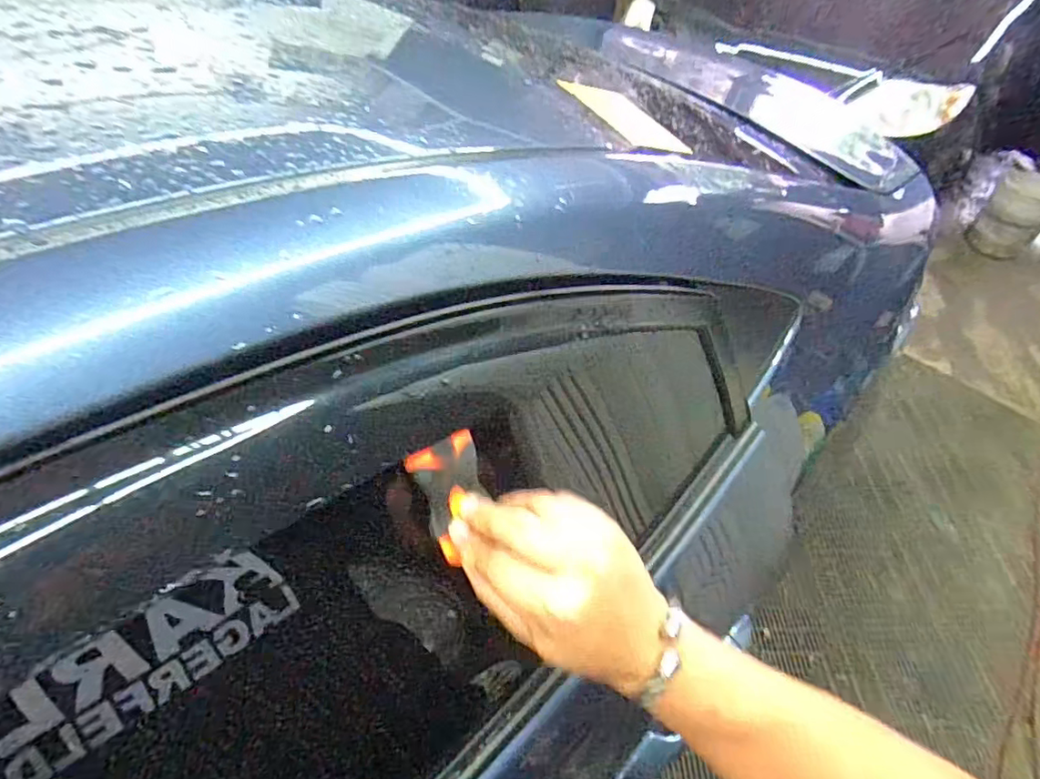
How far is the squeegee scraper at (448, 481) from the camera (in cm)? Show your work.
Edges: (416, 451), (460, 565)
Real size ≈ 7.7 cm
Size in the image = √((460 - 416)² + (565 - 451)²) = 122 px
Focal length ≈ 570 px
Distance = focal length × real size / size in the image = 570 × 7.7 / 122 = 36.0 cm
